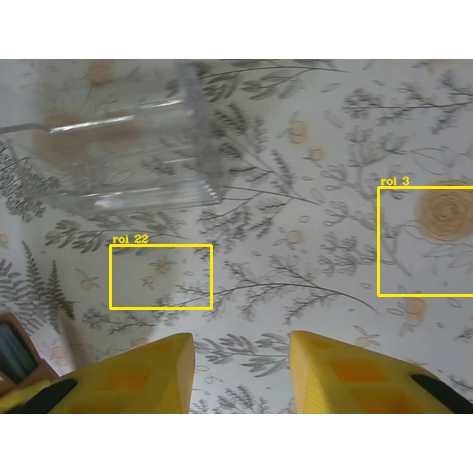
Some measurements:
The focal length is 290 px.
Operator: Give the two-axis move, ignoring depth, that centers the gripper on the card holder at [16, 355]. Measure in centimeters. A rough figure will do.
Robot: Left by 14 cm; down by 7 cm
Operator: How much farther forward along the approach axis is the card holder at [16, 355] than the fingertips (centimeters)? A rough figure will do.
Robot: 6 cm
